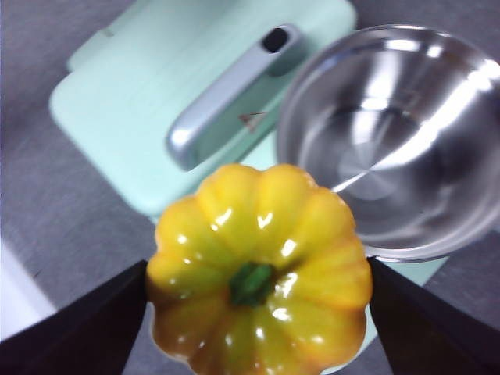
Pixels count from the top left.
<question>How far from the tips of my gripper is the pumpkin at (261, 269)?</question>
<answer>Approximately 0.9 inches</answer>
